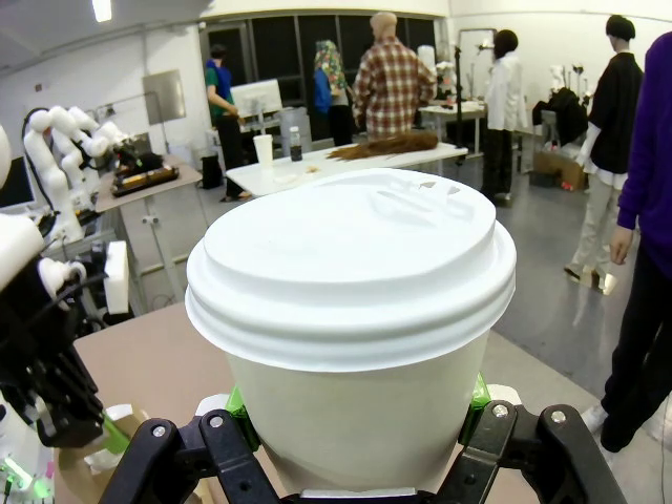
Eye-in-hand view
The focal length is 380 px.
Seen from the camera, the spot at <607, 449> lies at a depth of 44.1 in.
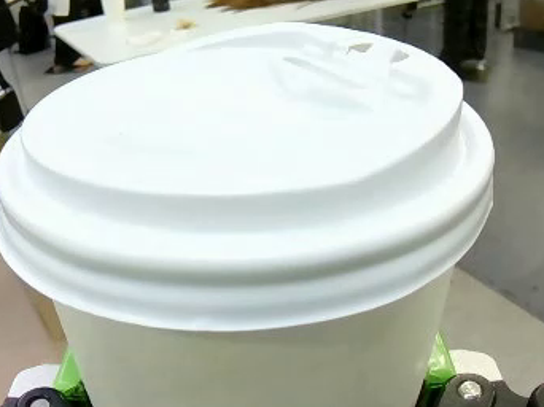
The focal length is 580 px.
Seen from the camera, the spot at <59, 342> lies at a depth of 24.1 in.
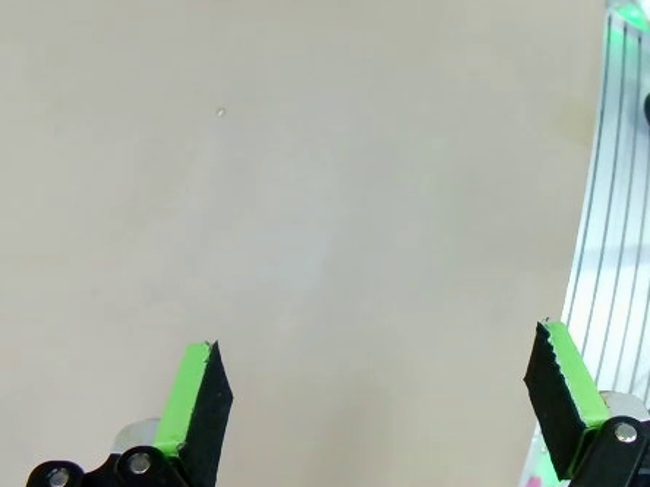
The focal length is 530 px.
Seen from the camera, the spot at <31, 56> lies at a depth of 14.0 in.
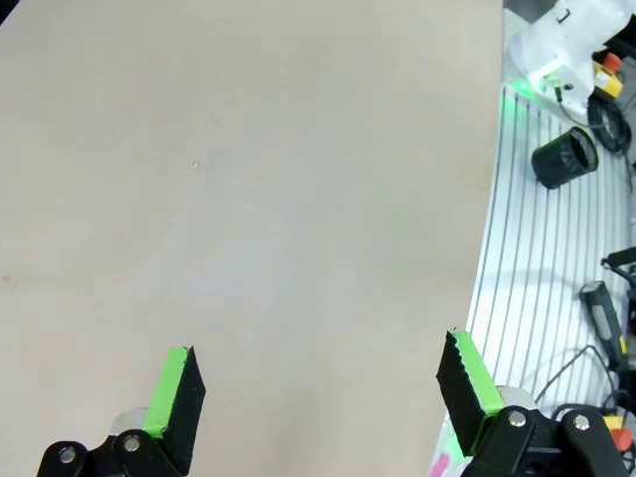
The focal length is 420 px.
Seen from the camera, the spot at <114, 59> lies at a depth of 14.8 in.
